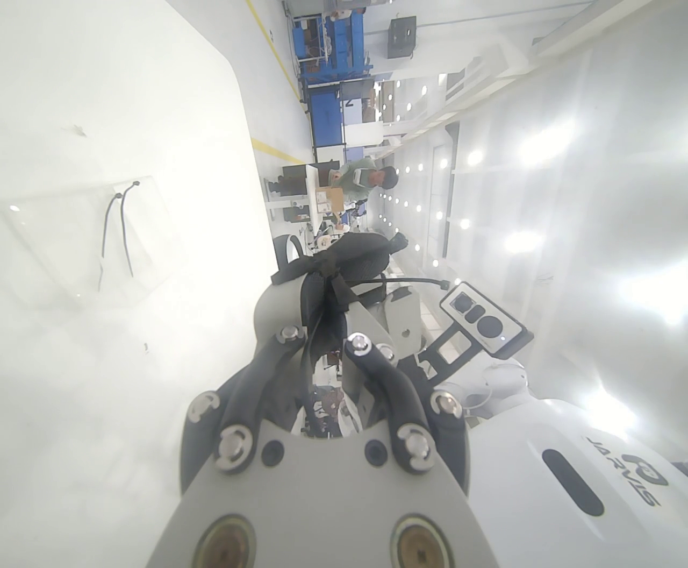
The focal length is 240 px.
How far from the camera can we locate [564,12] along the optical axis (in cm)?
338.8

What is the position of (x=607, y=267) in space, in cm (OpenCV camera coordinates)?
(351.9, -18.4, 305.1)

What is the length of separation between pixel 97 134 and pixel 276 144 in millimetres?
3604

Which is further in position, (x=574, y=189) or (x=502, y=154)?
(x=502, y=154)

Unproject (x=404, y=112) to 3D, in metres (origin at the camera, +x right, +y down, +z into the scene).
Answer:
(1.870, -4.309, 6.085)

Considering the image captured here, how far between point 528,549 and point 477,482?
7.4cm

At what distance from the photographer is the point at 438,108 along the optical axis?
5416 mm

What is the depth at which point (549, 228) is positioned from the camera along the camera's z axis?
363.9 centimetres

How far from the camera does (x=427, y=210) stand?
6.481 m

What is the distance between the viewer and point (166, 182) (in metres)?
0.310

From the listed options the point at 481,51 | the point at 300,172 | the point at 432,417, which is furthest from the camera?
the point at 481,51

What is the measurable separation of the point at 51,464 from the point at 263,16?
4.709 m

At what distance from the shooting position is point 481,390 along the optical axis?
0.488m

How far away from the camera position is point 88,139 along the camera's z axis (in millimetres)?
217

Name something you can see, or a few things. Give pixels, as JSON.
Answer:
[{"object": "zip tie", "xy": [413, 279]}]

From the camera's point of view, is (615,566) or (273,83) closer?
(615,566)

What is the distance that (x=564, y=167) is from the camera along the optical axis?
3399mm

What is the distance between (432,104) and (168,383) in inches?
284.58
